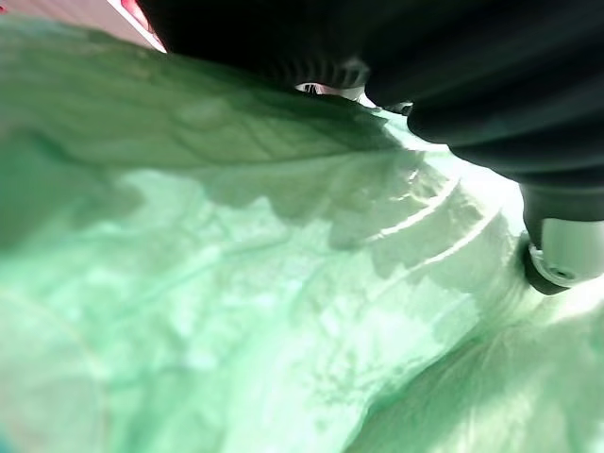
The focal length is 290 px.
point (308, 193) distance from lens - 2.5 inches
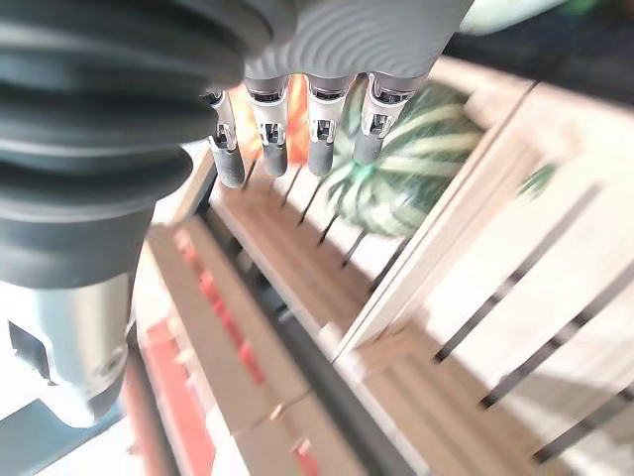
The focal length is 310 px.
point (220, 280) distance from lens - 25.1 inches
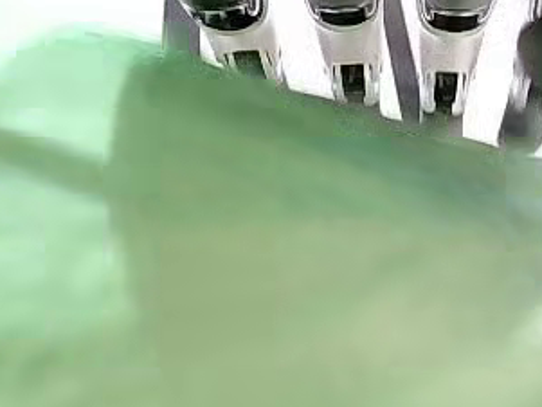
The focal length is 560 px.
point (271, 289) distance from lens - 4.8 inches
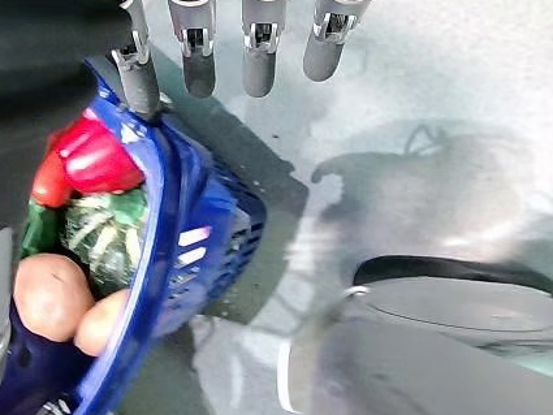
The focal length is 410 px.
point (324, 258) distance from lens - 23.0 inches
